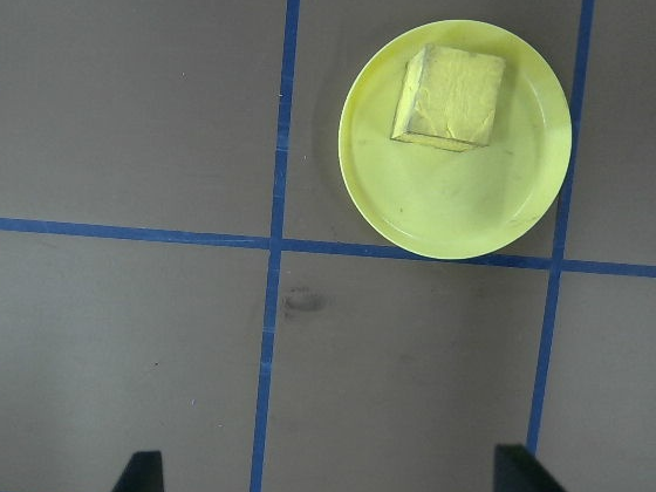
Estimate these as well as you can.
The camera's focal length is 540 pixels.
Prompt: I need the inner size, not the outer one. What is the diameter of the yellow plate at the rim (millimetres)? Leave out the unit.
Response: 175

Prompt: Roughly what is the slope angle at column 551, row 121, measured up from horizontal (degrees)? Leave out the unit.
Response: 36

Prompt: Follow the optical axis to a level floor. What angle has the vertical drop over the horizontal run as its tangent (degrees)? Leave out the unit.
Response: 82

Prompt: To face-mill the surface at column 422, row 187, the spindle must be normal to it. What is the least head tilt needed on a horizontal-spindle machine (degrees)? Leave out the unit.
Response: 88

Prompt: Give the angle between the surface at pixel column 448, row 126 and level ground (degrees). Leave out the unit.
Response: 1

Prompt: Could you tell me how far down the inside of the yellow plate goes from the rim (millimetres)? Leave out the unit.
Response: 18

